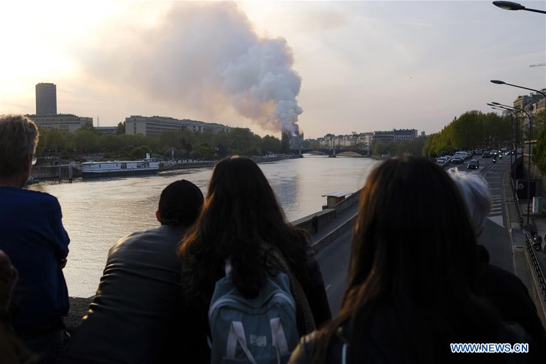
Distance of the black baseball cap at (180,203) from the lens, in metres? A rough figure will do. 3.63
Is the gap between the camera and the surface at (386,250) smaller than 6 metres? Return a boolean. True
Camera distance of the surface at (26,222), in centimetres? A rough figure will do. 356
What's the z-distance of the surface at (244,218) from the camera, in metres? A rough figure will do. 3.55
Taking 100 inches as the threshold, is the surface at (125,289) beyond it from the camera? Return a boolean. True
